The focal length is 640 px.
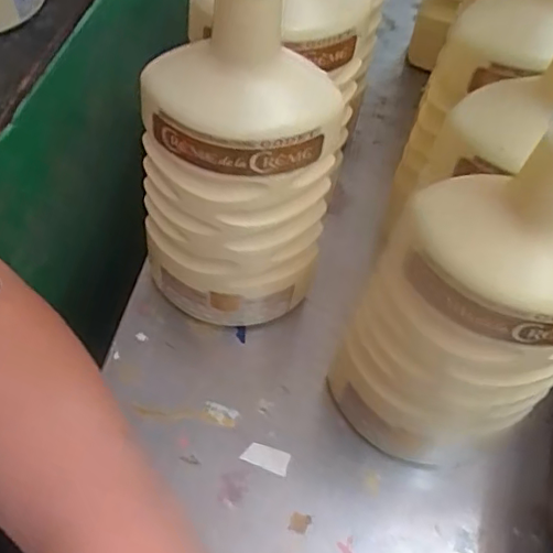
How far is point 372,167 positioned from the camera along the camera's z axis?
552 mm

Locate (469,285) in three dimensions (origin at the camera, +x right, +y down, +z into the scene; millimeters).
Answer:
(79, 4, 271)

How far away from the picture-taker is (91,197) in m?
0.614

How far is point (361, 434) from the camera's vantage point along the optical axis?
39.6 cm

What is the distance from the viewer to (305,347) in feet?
1.436

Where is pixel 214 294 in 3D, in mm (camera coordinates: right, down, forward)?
(-40, 12, 407)

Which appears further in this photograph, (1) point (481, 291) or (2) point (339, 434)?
(2) point (339, 434)

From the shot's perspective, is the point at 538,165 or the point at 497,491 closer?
the point at 538,165

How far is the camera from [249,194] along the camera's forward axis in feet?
1.098

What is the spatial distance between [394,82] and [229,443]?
35.9cm

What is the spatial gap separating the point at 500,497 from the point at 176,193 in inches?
10.26

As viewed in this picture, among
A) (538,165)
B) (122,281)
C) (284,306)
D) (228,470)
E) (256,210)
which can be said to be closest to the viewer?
(538,165)

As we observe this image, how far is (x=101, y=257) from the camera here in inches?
23.79

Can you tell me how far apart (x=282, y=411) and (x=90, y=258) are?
0.286 m

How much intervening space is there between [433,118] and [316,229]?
95mm

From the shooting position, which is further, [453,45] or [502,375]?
[453,45]

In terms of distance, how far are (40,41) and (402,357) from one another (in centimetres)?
42.9

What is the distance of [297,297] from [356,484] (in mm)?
129

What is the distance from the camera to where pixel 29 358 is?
0.287 meters

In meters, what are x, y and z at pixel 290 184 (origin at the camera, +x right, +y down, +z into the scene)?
(0.007, -0.047, 0.336)

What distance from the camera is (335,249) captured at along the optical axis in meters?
0.488

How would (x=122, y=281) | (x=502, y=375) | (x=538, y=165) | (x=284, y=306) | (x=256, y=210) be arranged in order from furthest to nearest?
(x=122, y=281)
(x=284, y=306)
(x=256, y=210)
(x=502, y=375)
(x=538, y=165)

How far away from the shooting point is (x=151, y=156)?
35.0cm
